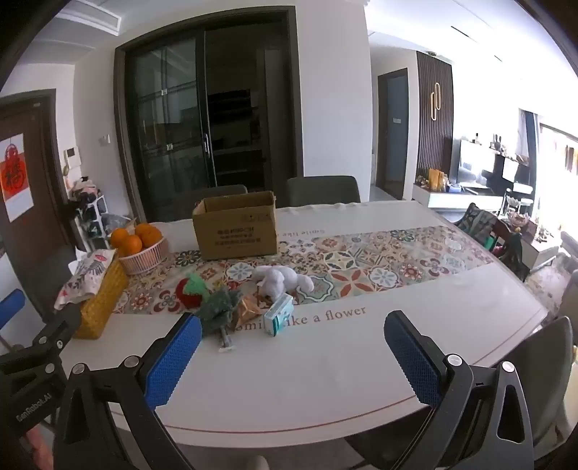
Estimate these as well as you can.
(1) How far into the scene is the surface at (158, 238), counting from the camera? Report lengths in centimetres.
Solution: 60.7 centimetres.
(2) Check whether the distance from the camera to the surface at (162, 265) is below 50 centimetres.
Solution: Nope.
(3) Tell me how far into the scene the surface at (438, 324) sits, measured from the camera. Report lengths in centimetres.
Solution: 38.4 centimetres.
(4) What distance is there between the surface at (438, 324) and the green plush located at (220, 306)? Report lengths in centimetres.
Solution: 45.4 centimetres.
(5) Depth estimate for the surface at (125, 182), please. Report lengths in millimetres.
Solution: 1489 millimetres.
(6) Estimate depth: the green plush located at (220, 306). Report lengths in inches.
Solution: 15.6 inches.
